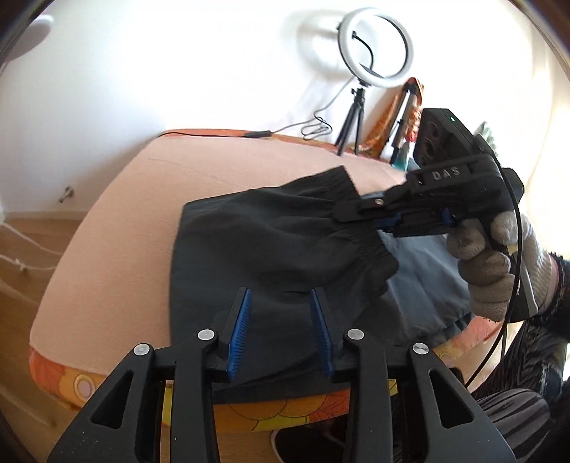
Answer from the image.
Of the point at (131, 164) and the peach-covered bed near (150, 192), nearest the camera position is the peach-covered bed near (150, 192).
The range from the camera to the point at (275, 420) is 0.118 meters.
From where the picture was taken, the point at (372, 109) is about 0.572 meters away.
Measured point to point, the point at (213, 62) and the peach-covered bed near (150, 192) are 0.418 meters apart.
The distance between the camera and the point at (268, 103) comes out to 0.541 meters.
